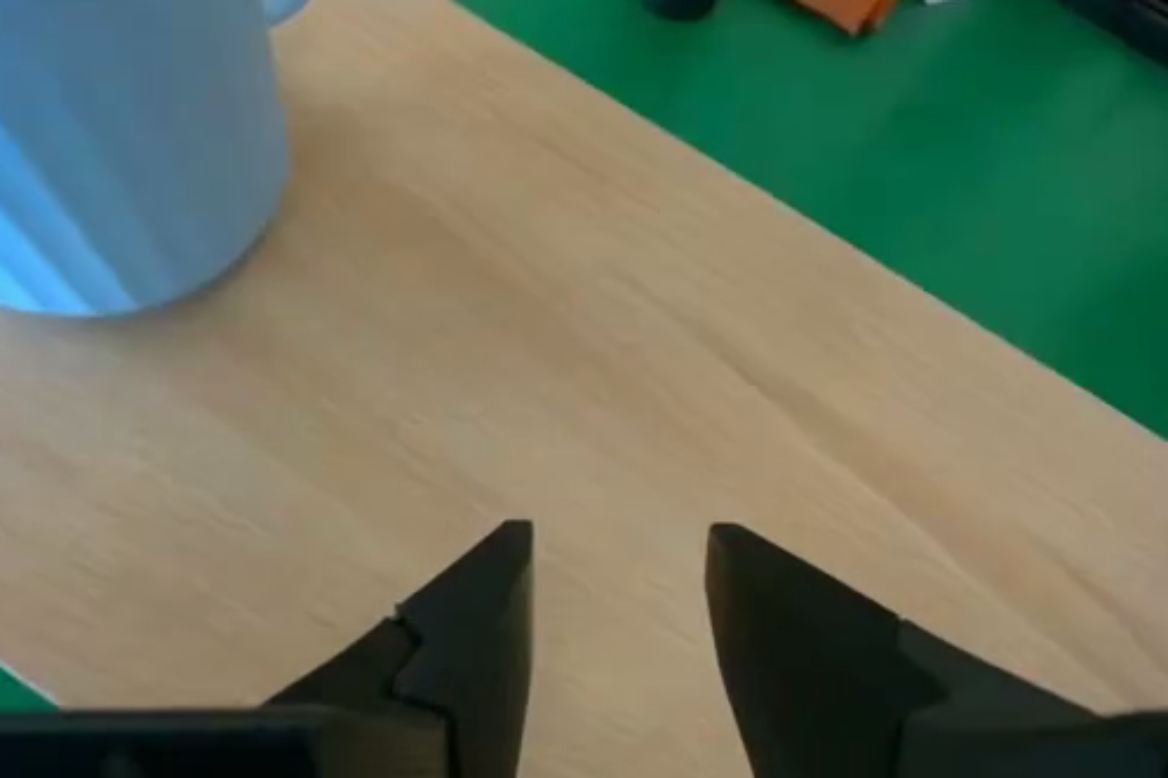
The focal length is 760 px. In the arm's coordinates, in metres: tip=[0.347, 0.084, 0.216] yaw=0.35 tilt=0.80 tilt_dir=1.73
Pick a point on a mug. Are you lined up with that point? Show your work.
Mug: at (43, 128)
Where the gripper would land, going straight down: (546, 630)
Offset right in the picture ≈ -0.088 m
Offset up in the picture ≈ 0.058 m
Picture right, in the arm's axes = (cos(yaw), sin(yaw)) = (cos(0.35), sin(0.35)) = (0.939, 0.343)
Picture up, in the arm's axes = (-sin(yaw), cos(yaw)) = (-0.343, 0.939)
Move = offset right · picture right + offset up · picture up = -0.088 · (0.939, 0.343) + 0.058 · (-0.343, 0.939) = (-0.103, 0.024) m
Goal = tip + move = (0.347, 0.084) + (-0.103, 0.024) = (0.244, 0.108) m
Distance to move = √((-0.103)² + 0.024²) = 0.106 m
Lined up (within 0.02 m)? 0.106 ≥ 0.02, so no
